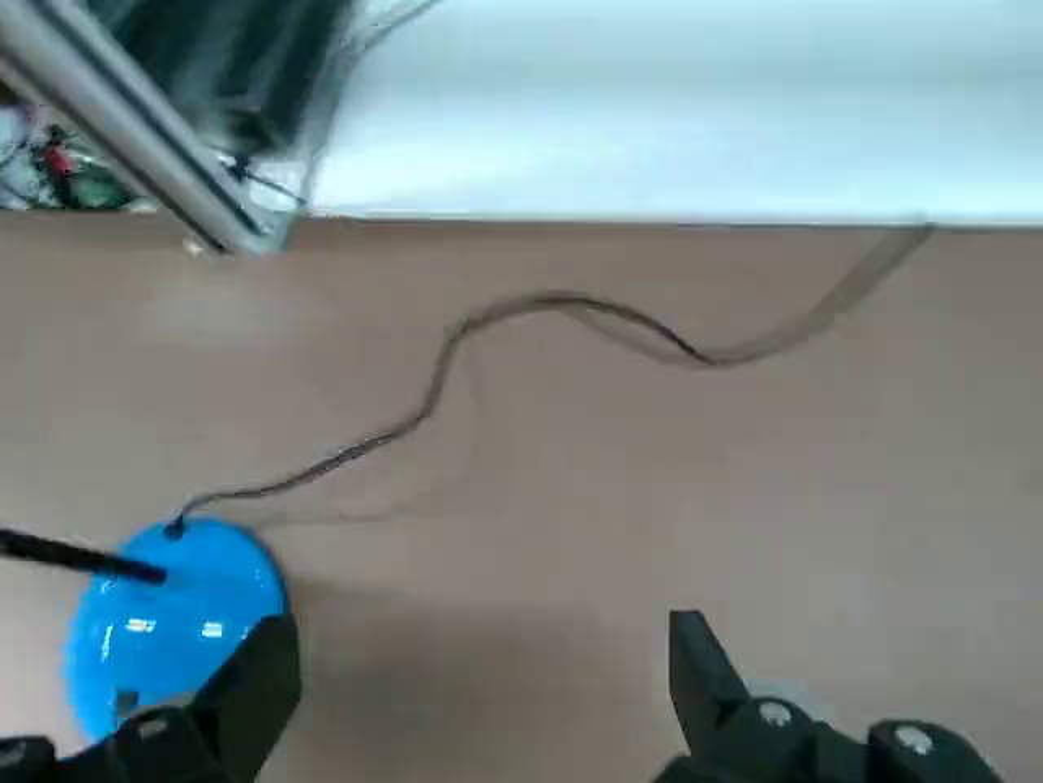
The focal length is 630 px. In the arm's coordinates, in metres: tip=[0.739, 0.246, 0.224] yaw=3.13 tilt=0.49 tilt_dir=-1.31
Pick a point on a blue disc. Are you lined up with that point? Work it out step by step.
Blue disc: at (147, 643)
Spot straight below the gripper: (565, 622)
Gap right in the image ~ -0.236 m
Gap up in the image ~ -0.011 m
Image right, in the arm's axes = (cos(yaw), sin(yaw)) = (cos(3.13), sin(3.13)) = (-1.000, 0.012)
Image up, in the arm's axes = (-sin(yaw), cos(yaw)) = (-0.012, -1.000)
Move = gap right * image right + gap up * image up = -0.236 * (-1.000, 0.012) + (-0.011) * (-0.012, -1.000) = (0.236, 0.008) m
New position = tip + move = (0.739, 0.246) + (0.236, 0.008) = (0.975, 0.254) m
Distance to move = sqrt(0.236**2 + 0.008**2) = 0.236 m
Lined up (within 0.02 m)? 0.236 >= 0.02, so no
